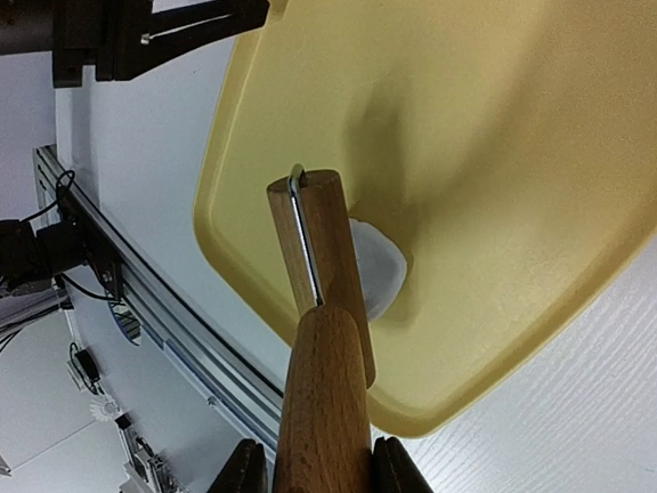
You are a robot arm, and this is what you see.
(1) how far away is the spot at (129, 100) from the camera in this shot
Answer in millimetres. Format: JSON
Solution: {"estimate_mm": 319}
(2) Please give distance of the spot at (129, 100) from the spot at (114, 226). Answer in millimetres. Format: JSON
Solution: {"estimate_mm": 172}
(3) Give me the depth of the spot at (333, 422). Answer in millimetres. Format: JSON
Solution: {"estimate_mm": 88}
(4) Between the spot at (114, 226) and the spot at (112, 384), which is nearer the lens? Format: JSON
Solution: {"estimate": "spot at (114, 226)"}
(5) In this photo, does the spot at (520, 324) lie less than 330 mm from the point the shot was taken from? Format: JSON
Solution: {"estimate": true}
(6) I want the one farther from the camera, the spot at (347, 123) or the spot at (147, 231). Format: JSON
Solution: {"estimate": "spot at (147, 231)"}
